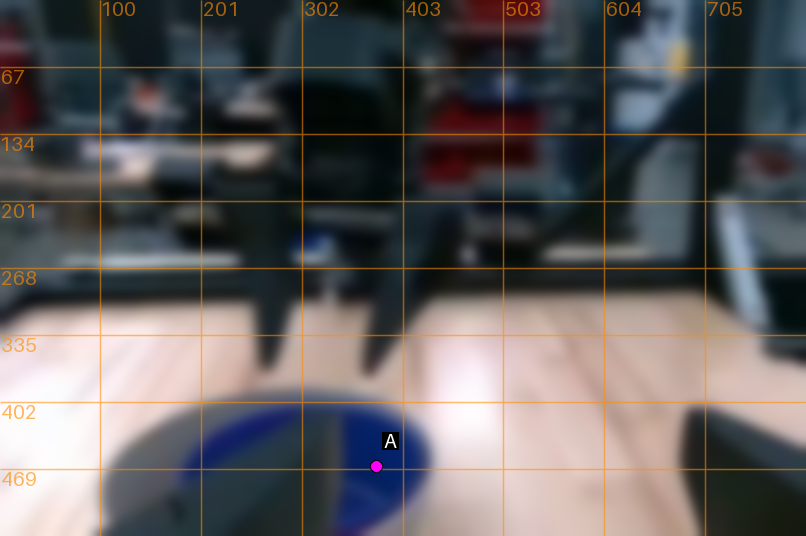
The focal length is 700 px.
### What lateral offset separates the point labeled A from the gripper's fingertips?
Left 2.1 in.

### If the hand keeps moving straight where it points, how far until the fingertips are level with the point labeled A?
Approximately 9.2 in.

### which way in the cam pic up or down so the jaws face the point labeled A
Down.

